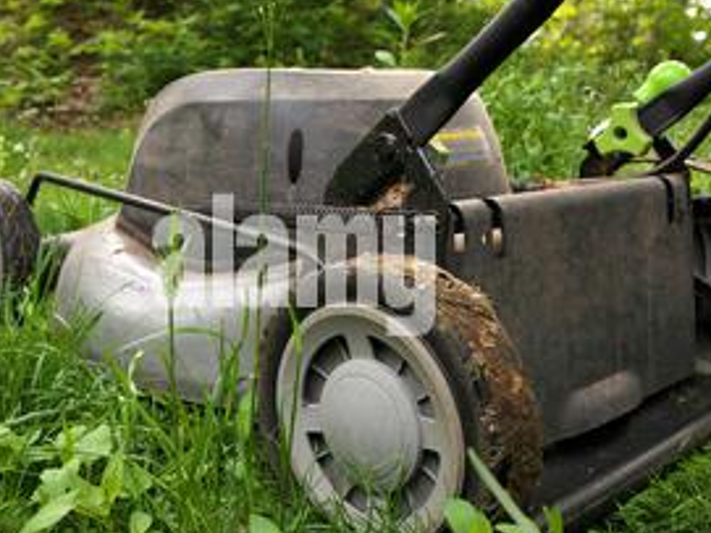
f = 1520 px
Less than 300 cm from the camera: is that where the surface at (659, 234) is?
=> Yes.
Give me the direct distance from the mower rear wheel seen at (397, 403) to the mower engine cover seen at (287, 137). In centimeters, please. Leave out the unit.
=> 35.6
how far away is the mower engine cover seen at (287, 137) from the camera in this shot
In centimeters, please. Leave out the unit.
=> 139.8
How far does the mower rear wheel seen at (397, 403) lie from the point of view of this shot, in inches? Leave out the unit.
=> 44.7
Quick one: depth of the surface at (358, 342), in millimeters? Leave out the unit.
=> 1168
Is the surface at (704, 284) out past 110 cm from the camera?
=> Yes.
